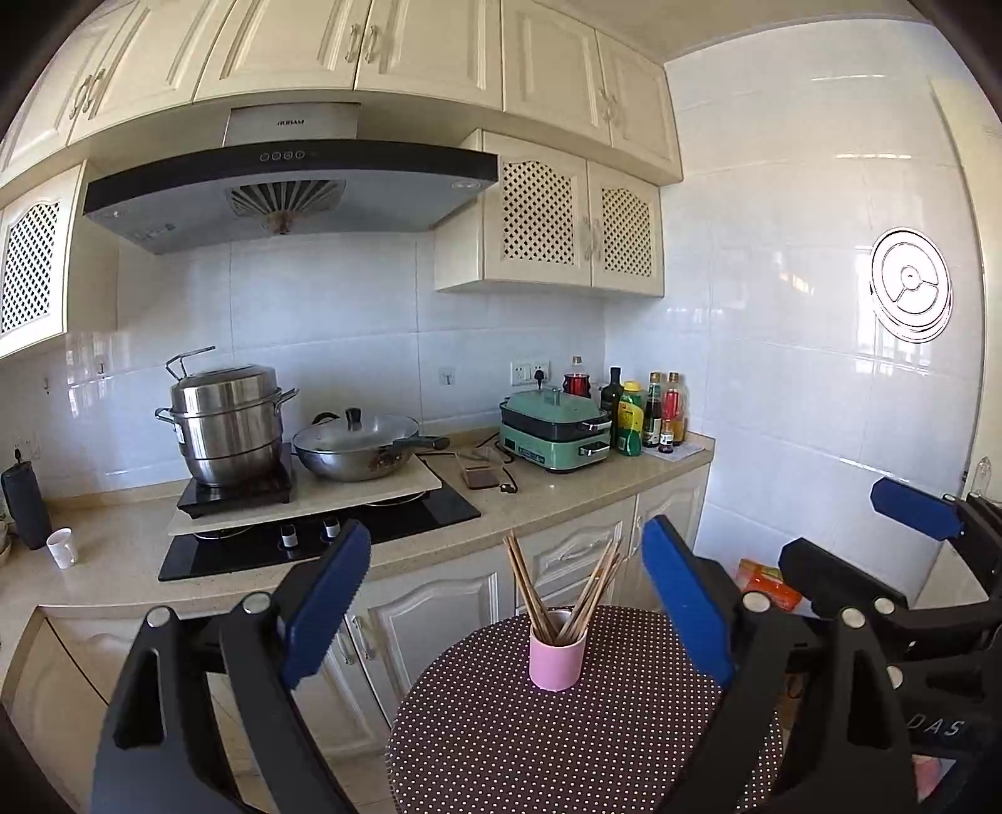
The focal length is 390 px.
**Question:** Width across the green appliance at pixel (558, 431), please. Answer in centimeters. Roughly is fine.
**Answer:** 34

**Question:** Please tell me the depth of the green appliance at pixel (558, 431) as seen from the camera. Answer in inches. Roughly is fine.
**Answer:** 41

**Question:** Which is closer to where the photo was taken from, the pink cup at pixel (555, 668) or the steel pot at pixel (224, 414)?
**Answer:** pink cup

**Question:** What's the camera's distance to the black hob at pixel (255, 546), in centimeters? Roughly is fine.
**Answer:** 67

